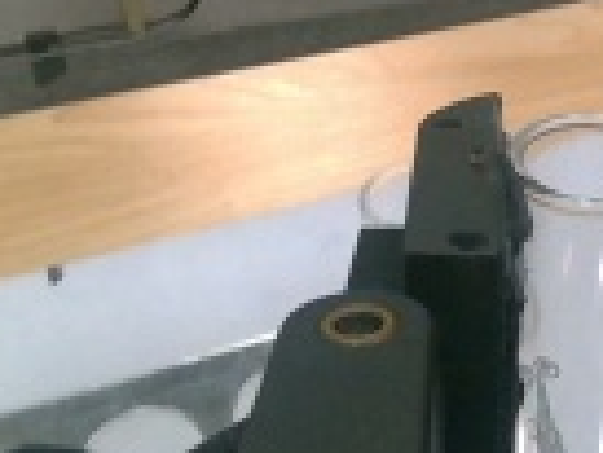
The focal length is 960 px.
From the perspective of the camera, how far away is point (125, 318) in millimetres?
271

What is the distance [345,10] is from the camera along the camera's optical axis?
64.17 inches

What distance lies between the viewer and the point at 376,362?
0.071 meters

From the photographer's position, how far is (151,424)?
6.06 inches

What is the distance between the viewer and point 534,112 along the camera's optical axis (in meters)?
0.364

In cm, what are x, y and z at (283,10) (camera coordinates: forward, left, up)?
(163.6, 2.4, 36.7)

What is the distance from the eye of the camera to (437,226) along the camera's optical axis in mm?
84

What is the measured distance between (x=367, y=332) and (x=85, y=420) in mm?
90

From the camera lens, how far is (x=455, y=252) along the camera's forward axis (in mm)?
80

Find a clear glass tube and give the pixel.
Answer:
(583, 301)

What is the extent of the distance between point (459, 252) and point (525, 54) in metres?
0.332

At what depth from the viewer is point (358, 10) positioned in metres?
1.629

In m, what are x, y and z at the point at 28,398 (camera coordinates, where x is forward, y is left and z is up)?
(0.255, 0.066, -0.042)
